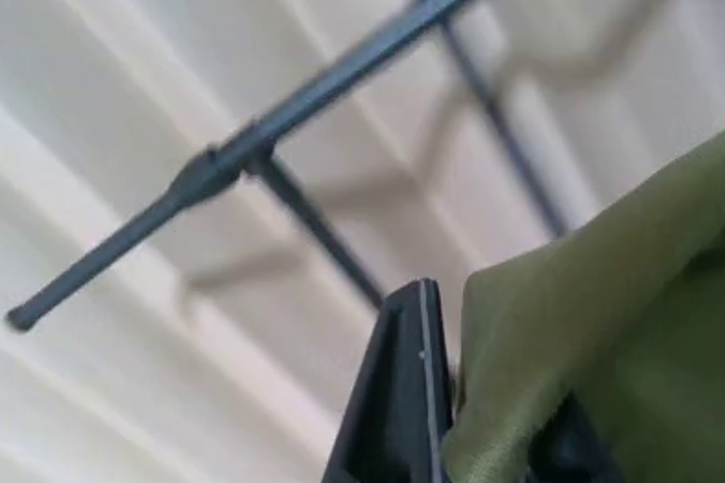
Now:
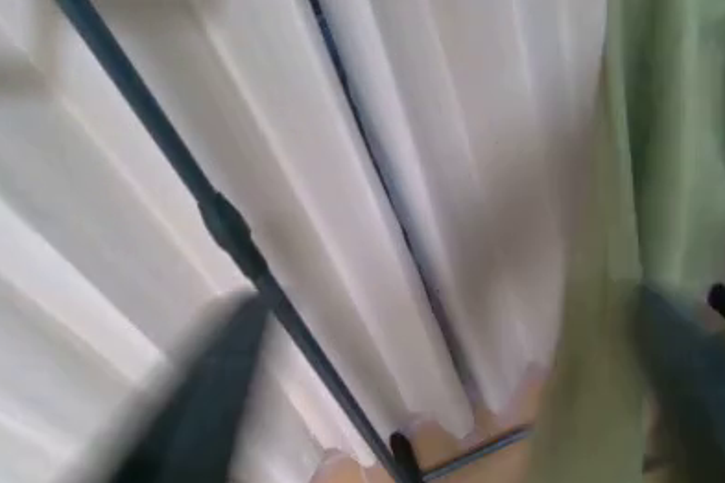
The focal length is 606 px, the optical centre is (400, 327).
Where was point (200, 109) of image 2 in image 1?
[424, 270]
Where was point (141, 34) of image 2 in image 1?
[374, 218]
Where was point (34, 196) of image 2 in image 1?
[294, 353]
